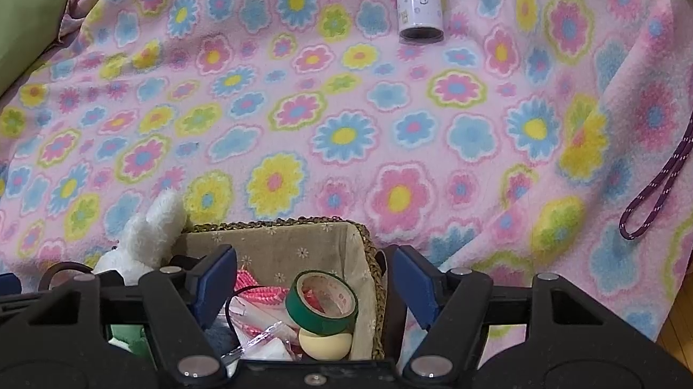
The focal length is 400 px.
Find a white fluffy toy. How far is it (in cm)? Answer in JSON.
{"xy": [148, 236], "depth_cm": 29.3}
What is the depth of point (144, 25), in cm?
60.9
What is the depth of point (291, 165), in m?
0.368
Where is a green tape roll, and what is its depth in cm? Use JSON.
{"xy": [338, 300], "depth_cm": 26.9}
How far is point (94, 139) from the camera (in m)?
0.481
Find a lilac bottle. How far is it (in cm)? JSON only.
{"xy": [418, 9], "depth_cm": 49.6}
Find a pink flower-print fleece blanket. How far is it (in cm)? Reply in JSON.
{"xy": [234, 65], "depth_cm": 58.2}
